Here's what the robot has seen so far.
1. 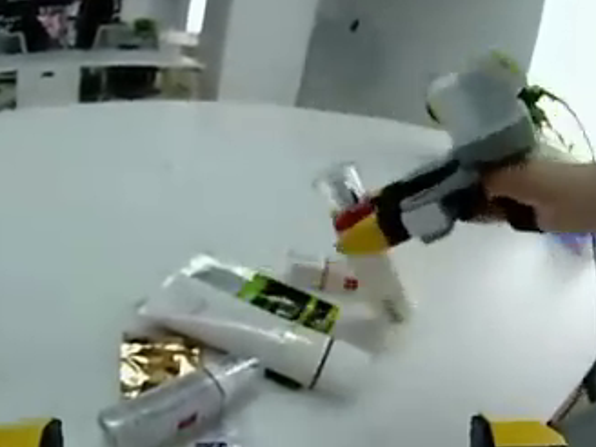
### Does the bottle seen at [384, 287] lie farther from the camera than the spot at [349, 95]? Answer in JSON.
{"estimate": false}

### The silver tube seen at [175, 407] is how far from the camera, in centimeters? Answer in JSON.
{"estimate_cm": 20.8}

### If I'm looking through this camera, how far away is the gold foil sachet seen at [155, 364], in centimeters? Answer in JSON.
{"estimate_cm": 26.1}

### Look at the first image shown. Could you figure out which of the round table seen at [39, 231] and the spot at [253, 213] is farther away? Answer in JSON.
{"estimate": "spot at [253, 213]"}

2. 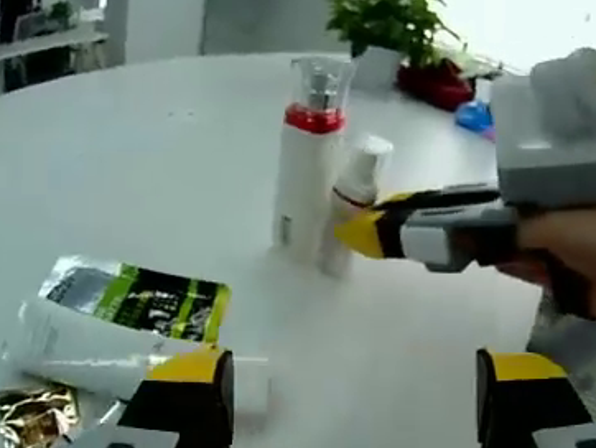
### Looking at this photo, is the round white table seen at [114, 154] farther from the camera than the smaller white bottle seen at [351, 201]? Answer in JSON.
{"estimate": true}

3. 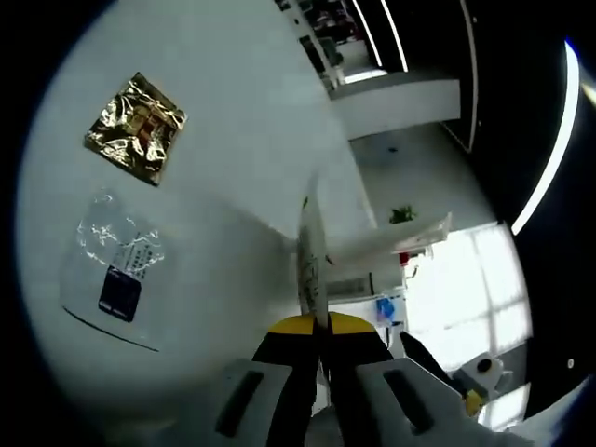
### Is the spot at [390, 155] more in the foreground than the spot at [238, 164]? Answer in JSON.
{"estimate": false}

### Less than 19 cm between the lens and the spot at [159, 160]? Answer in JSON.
{"estimate": true}

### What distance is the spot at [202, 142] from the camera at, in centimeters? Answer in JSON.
{"estimate_cm": 12.4}

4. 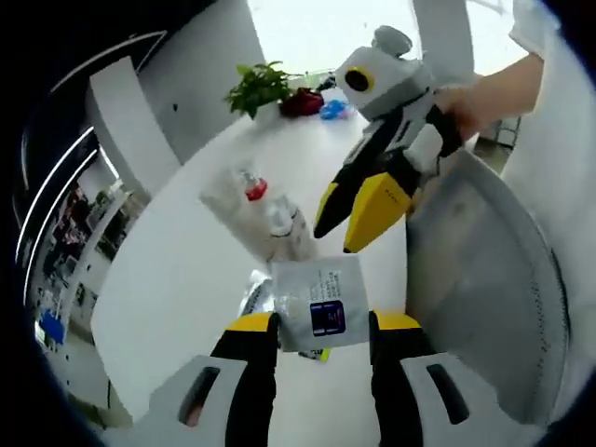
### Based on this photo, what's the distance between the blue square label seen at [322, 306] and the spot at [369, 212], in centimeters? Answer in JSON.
{"estimate_cm": 6.7}

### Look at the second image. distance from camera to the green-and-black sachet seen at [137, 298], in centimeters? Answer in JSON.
{"estimate_cm": 24.2}

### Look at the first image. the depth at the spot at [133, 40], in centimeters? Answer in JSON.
{"estimate_cm": 315.1}

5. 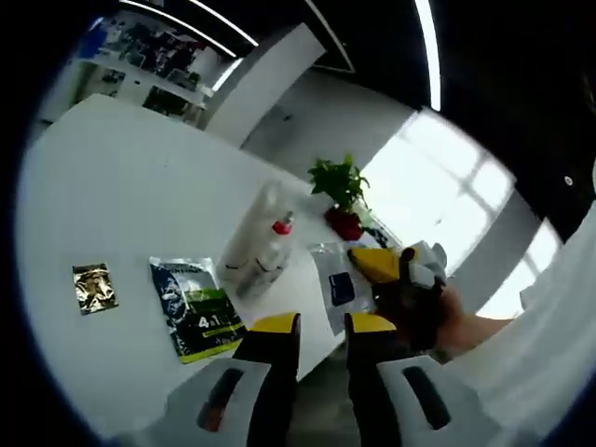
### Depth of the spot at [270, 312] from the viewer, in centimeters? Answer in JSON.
{"estimate_cm": 31.8}

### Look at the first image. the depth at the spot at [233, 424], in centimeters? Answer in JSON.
{"estimate_cm": 23.6}

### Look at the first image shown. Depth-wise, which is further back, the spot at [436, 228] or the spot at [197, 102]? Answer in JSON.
{"estimate": "spot at [197, 102]"}

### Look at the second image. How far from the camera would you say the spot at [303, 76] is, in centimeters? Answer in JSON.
{"estimate_cm": 22.2}

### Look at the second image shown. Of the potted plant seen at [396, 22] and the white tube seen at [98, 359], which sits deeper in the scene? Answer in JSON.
{"estimate": "potted plant"}

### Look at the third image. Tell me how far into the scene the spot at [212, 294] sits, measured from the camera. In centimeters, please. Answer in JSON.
{"estimate_cm": 11.2}

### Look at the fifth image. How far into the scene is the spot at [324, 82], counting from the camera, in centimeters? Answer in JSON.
{"estimate_cm": 276.5}

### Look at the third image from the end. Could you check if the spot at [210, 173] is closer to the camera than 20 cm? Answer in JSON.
{"estimate": true}

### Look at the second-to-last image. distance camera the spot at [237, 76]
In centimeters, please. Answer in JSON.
{"estimate_cm": 174.2}

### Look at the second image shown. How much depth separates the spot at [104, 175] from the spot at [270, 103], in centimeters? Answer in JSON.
{"estimate_cm": 30.4}

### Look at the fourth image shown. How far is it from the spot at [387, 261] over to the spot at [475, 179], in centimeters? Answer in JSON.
{"estimate_cm": 17.8}

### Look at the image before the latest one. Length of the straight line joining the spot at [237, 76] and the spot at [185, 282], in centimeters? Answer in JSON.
{"estimate_cm": 252.9}

